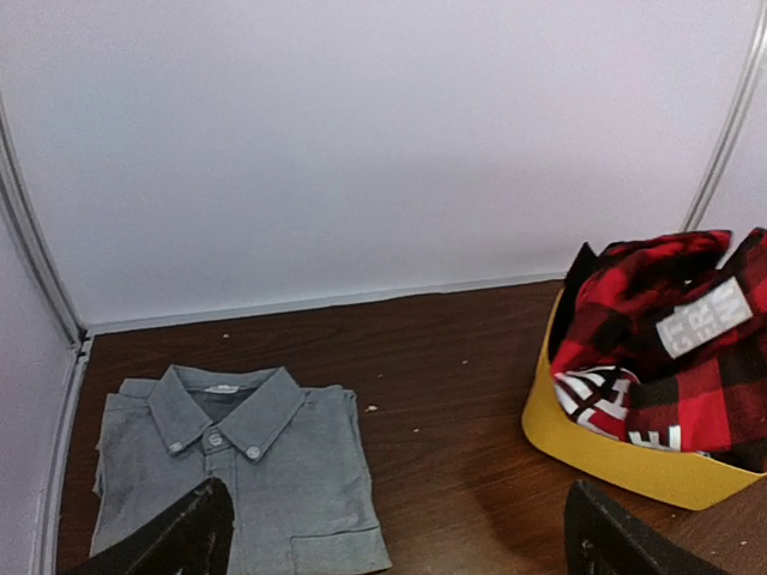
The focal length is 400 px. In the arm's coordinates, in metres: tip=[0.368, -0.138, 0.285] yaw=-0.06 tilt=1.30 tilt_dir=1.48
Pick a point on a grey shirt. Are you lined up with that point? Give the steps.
Grey shirt: pixel (281, 442)
Spot straight below the gripper: below the picture
Offset right in the picture ≈ -0.089 m
Offset up in the picture ≈ 0.149 m
Picture right, in the arm's axes = (cos(yaw), sin(yaw)) = (cos(-0.06), sin(-0.06)) = (0.998, -0.060)
Picture up, in the arm's axes = (-sin(yaw), cos(yaw)) = (0.060, 0.998)
Move = offset right · picture right + offset up · picture up = -0.089 · (0.998, -0.060) + 0.149 · (0.060, 0.998) = (-0.080, 0.154) m
New position = tip + move = (0.368, -0.138) + (-0.080, 0.154) = (0.288, 0.016) m
Length of the move = √((-0.080)² + 0.154²) = 0.174 m
Lined up (within 0.02 m)? 0.174 ≥ 0.02, so no
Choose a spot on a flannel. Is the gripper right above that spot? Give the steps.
Flannel: pixel (614, 356)
Spot straight below the gripper: below the picture
Offset right in the picture ≈ 0.209 m
Offset up in the picture ≈ 0.181 m
Picture right, in the arm's axes = (cos(yaw), sin(yaw)) = (cos(-0.06), sin(-0.06)) = (0.998, -0.060)
Picture up, in the arm's axes = (-sin(yaw), cos(yaw)) = (0.060, 0.998)
Move = offset right · picture right + offset up · picture up = 0.209 · (0.998, -0.060) + 0.181 · (0.060, 0.998) = (0.219, 0.168) m
New position = tip + move = (0.368, -0.138) + (0.219, 0.168) = (0.587, 0.030) m
Length of the move = √(0.219² + 0.168²) = 0.276 m
Lined up (within 0.02 m)? 0.276 ≥ 0.02, so no
